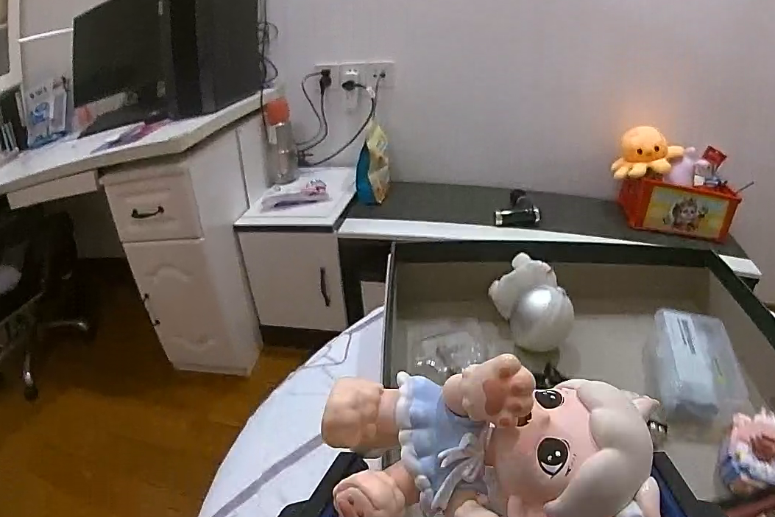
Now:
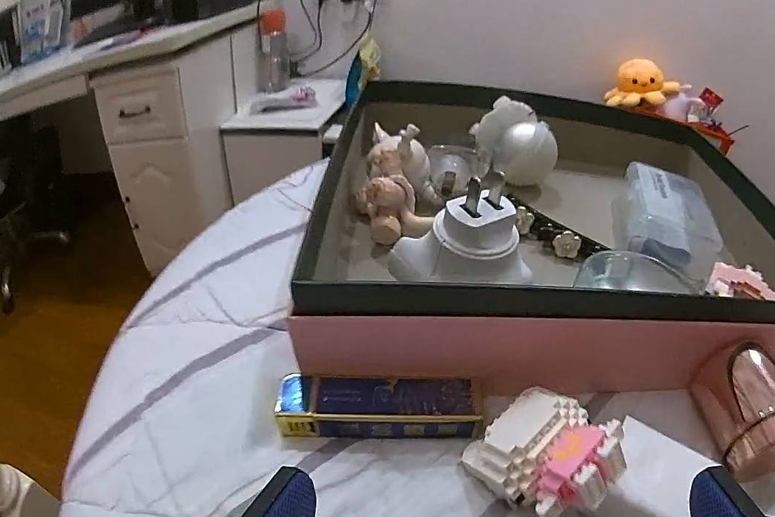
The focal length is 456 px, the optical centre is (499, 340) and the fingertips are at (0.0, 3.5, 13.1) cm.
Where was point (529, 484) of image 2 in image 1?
out of view
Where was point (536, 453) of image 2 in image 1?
out of view
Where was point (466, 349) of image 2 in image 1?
out of view
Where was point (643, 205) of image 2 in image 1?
[675, 368]
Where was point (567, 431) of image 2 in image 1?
out of view
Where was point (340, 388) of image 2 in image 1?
out of view
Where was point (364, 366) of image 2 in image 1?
out of view
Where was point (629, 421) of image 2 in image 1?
out of view
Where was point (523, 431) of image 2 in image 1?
out of view
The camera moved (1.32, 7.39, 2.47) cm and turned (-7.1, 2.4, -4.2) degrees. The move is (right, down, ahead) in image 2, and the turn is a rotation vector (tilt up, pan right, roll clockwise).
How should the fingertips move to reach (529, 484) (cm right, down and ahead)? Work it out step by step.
Match in image 1: out of view, so can't triangulate
Depth by eye ≈ 14.6 cm
Right of the camera ≈ 1.0 cm
Down from the camera ≈ 4.8 cm
From the fingertips = (right, down, depth) - fingertips = (1.0, 4.8, 14.6) - (0.0, 3.5, 13.1) = (1.0, 1.3, 1.5) cm
Between the fingers? maybe
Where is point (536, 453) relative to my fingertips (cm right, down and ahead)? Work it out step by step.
Match in image 1: out of view, so can't triangulate
Depth by eye ≈ 14.6 cm
Right of the camera = (x - centre x) · depth / focal length = (536 - 499) · 14.6 / 456 = 1.2 cm
Down from the camera = (y - centre y) · depth / focal length = (453 - 340) · 14.6 / 456 = 3.6 cm
From the fingertips = (right, down, depth) - fingertips = (1.2, 3.6, 14.6) - (0.0, 3.5, 13.1) = (1.2, 0.1, 1.5) cm
Between the fingers? maybe
